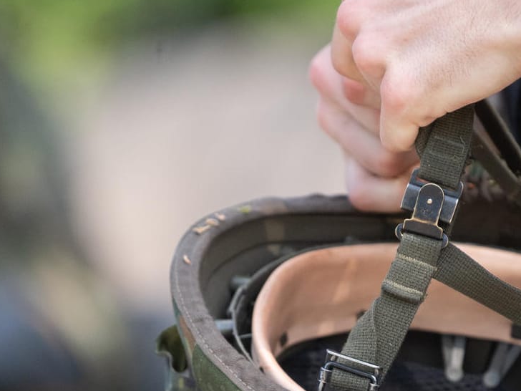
[request] Under 1.1 meters from the camera, point column 504, row 348? (yes/no)
[reply] yes
[request] Which of the two, the green webbing strap seen at column 493, row 291 or point column 333, row 210, is further from the camera?
[reply] point column 333, row 210
[request] Depth reading at the helmet strap buckle seen at column 429, row 208? Round it.
[reply] 0.68 meters
[request] Which one is closer to the lens, point column 497, row 353 or point column 403, row 64, in this image?
[reply] point column 403, row 64
[request] The helmet strap buckle seen at column 429, row 208 to the green webbing strap seen at column 493, row 291, how far? Round it.
[reply] 0.06 meters
